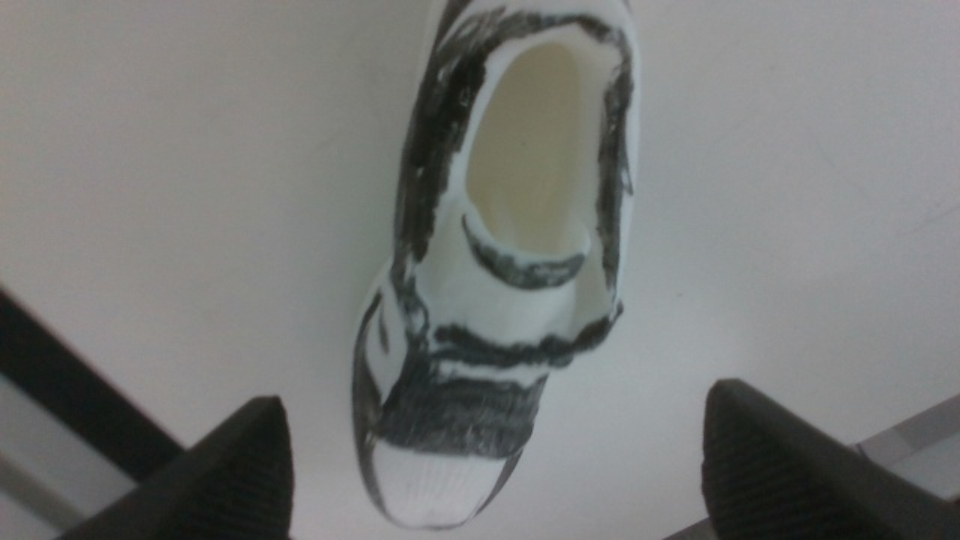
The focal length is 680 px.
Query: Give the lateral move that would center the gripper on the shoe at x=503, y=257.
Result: 1 millimeter to the left
